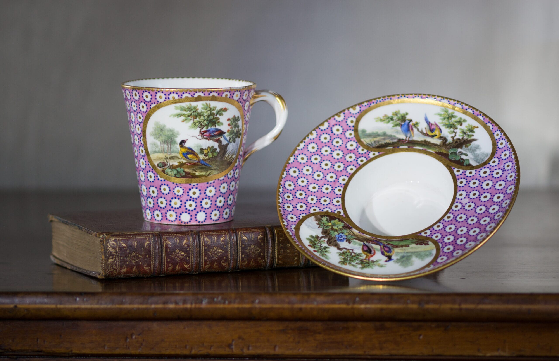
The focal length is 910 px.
Input: Before I pick it up, is the pink and white patterned cup at pixel [193, 144] wider than 0.04 meters? Return a boolean.
Output: true
Input: What's the real length of the leather bound book, longest dimension? (in m) Round it. Number only.
Output: 0.14
Input: Verify: width of the porcelain saucer > 0.33 meters? Return a boolean.
Output: false
Input: How much distance separates the camera from the pink and white patterned cup at pixel [193, 144]? (in m) Round it. Number only.
Output: 0.52
